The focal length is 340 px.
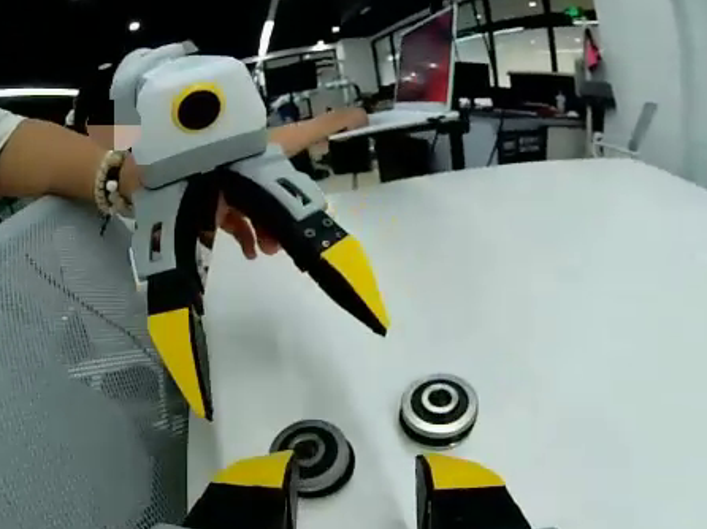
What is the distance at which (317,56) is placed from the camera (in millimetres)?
4073

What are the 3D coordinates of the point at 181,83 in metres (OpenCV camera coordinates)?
(-0.082, -0.089, 0.129)

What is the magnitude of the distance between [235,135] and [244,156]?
1.7 cm

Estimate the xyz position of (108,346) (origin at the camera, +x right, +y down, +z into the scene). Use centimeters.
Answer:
(-18.3, 5.7, 19.5)

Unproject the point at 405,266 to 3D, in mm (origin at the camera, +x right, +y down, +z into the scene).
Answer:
(49, 2, 316)

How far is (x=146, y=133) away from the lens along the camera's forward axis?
13.4cm

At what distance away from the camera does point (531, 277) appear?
10.63 inches

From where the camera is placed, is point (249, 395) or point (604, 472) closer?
point (604, 472)

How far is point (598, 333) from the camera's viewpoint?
0.643 feet

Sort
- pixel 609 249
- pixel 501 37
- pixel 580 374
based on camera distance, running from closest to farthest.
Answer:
pixel 580 374
pixel 609 249
pixel 501 37

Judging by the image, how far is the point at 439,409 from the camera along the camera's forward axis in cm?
15.1

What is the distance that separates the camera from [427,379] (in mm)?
172

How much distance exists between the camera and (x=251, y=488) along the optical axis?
74mm

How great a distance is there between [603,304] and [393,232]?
24.2cm

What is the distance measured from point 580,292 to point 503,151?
183.1 cm

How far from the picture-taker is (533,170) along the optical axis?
0.58m

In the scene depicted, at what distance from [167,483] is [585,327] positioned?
30.8 cm

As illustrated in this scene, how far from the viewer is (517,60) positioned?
2.62m

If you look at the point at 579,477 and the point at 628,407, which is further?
the point at 628,407

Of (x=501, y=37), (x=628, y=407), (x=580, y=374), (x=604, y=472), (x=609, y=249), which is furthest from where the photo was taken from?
(x=501, y=37)

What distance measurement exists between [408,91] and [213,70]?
72.7 cm

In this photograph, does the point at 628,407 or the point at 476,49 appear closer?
the point at 628,407

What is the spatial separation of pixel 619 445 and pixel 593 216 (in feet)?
1.15
